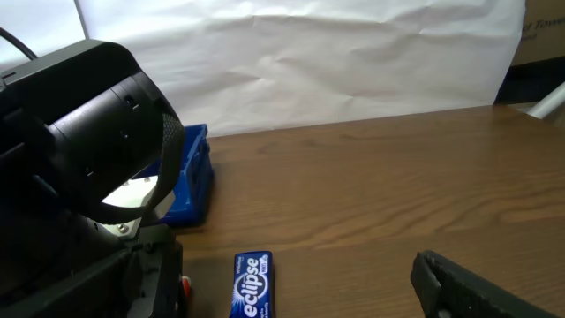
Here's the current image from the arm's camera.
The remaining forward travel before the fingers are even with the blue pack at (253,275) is 12 centimeters.
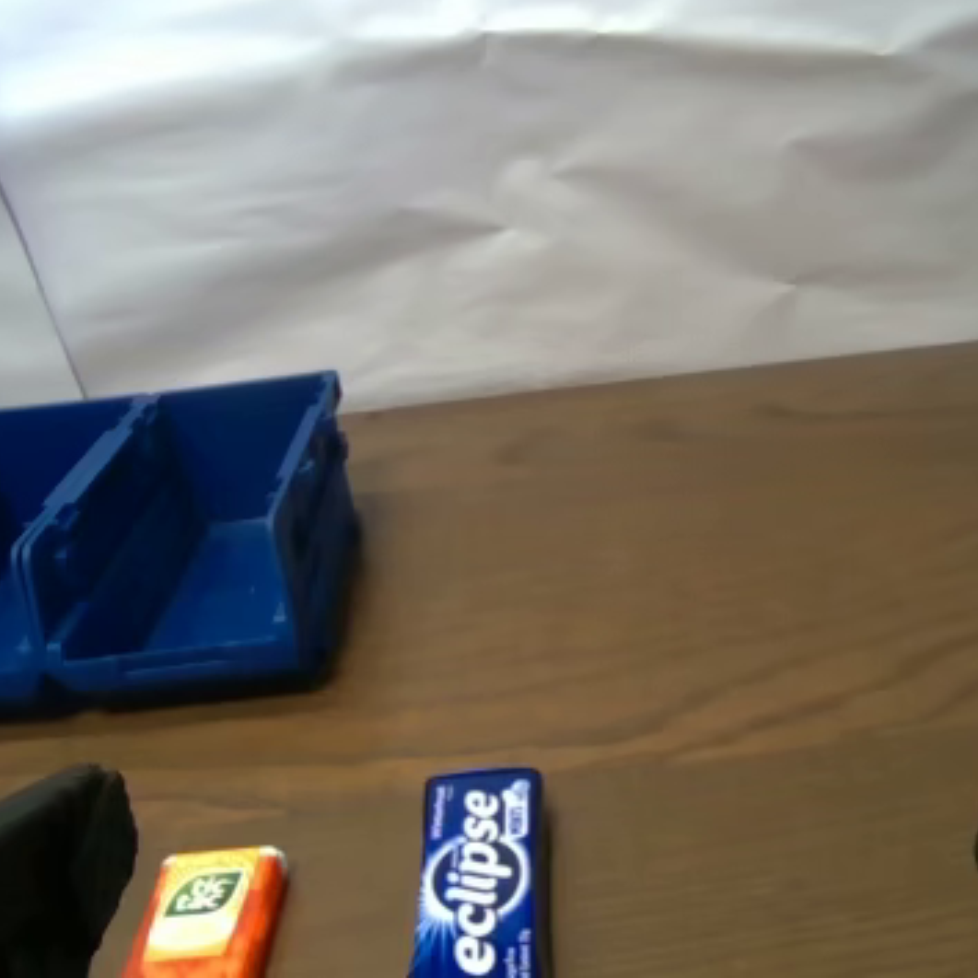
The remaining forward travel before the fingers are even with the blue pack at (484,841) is 12 centimeters.
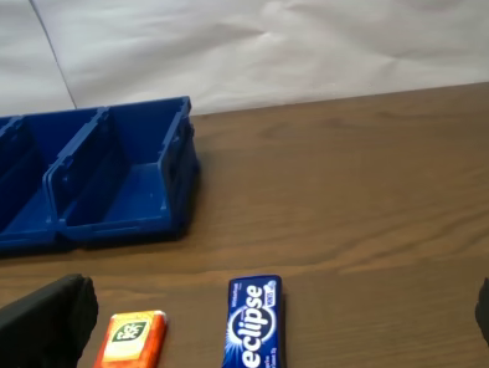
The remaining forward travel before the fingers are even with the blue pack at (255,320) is 11 centimeters.
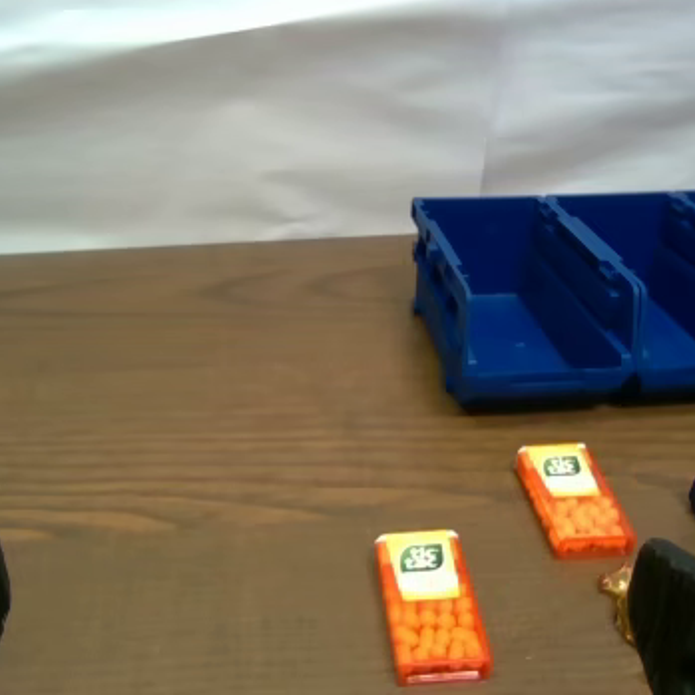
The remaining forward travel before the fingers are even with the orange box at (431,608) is 12 centimeters.
